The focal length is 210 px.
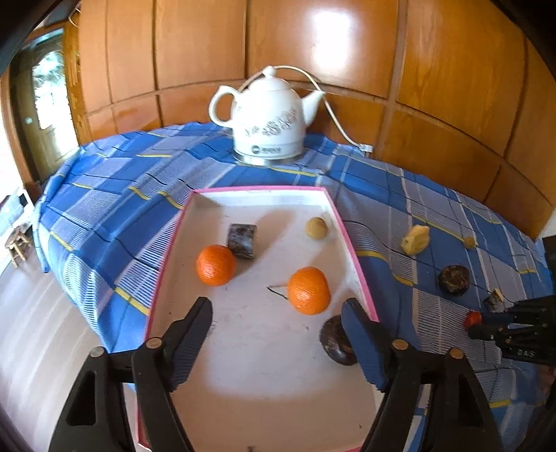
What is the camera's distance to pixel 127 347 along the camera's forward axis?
0.157 metres

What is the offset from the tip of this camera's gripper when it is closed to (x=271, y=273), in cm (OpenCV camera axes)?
(-0.5, -0.3, 8.9)

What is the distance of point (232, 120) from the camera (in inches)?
14.66

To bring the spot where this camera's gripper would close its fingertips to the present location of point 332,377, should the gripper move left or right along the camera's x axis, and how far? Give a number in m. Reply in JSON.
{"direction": "right", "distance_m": 0.046}

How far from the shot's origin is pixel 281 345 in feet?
0.548

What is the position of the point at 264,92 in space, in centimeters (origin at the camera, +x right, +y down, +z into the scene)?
(-2.1, -27.5, 32.0)

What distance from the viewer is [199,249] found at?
239mm

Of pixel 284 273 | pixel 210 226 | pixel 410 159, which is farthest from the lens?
pixel 410 159

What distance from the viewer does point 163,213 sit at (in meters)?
0.281

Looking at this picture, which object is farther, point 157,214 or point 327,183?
point 327,183

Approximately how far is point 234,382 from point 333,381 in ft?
0.263

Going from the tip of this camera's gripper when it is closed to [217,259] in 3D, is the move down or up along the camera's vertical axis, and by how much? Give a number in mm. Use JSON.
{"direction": "up", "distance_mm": 20}

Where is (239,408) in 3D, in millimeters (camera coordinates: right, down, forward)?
(-28, 128, 126)

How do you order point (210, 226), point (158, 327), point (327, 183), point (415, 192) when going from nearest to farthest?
point (158, 327) < point (210, 226) < point (327, 183) < point (415, 192)

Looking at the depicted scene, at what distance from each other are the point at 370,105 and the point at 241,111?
0.318m

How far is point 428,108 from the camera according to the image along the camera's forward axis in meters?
0.340

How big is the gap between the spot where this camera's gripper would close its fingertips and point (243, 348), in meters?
0.070

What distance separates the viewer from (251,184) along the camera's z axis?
34.3 centimetres

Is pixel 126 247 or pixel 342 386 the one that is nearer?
pixel 342 386

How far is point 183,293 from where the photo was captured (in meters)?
0.197

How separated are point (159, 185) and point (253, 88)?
0.253 m

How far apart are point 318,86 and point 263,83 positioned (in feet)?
0.432

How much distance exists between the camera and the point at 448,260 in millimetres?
250

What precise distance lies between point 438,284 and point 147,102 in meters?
1.010

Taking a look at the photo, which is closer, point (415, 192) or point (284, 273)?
point (284, 273)

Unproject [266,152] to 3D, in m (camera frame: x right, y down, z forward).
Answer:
(-0.018, -0.171, 0.382)
